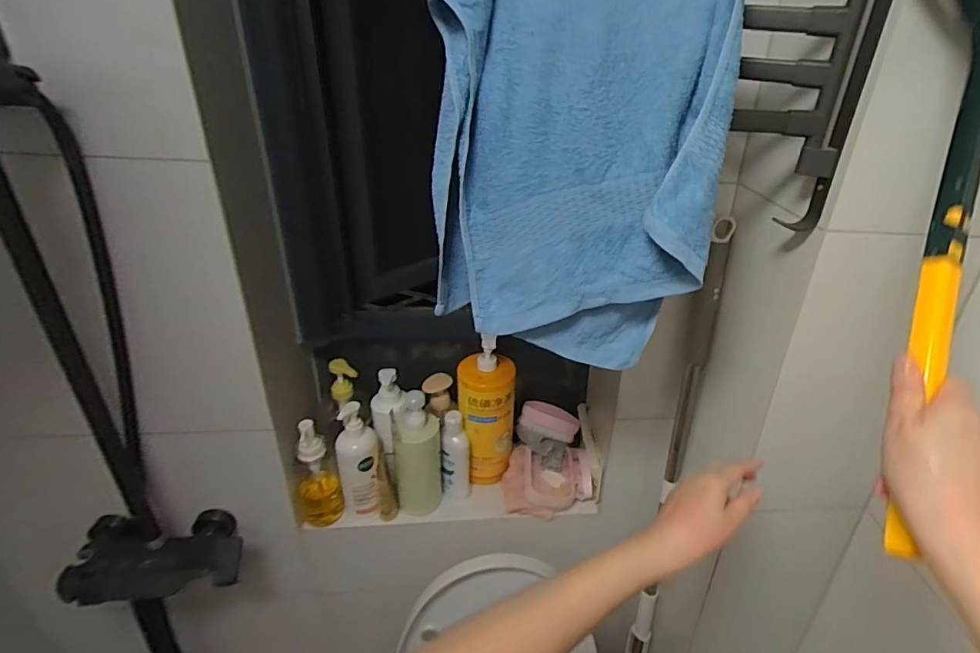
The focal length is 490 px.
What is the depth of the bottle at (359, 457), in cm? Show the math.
Edges: (351, 401), (364, 515)
Actual span ~ 19.5 cm
Apparent span = sqrt((364 - 351)**2 + (515 - 401)**2) = 115 px
Depth = focal length * actual span / apparent span = 490 * 19.5 / 115 = 83.1 cm
